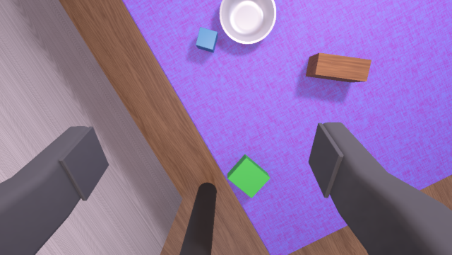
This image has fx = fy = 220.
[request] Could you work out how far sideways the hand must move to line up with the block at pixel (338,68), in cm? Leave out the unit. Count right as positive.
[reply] 17.8
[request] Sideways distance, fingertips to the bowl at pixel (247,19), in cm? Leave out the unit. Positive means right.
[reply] 4.4
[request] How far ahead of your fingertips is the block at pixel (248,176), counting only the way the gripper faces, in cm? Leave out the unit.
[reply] 18.4
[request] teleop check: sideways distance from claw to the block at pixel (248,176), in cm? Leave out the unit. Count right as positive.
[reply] 4.7
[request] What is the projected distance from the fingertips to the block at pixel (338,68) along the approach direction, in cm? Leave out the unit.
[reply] 24.2
